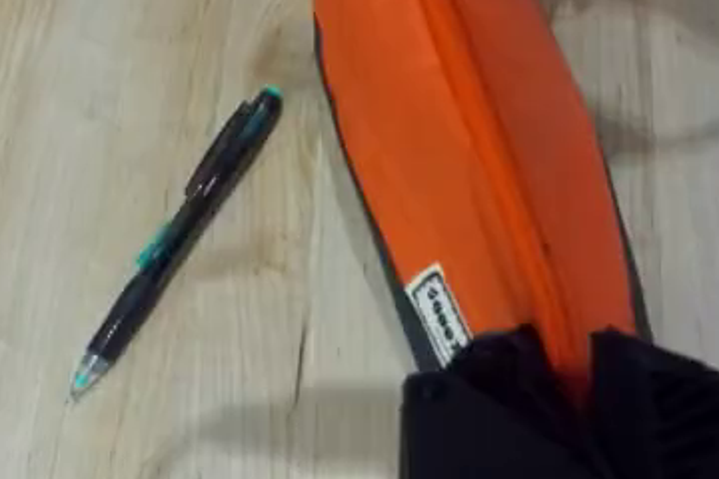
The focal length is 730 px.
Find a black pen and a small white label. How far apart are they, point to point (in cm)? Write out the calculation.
Black pen: at (246, 130), depth ≈ 30.0 cm
Small white label: at (428, 292), depth ≈ 22.1 cm
Offset across the image ≈ 9.7 cm
Depth offset = 30.0 - 22.1 = 7.9 cm
Distance = √(offset across the image² + depth offset²) = √(9.7² + 7.9²) = 12.5 cm
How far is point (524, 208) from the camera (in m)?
0.20
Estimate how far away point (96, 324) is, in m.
0.29
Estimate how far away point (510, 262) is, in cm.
19.8
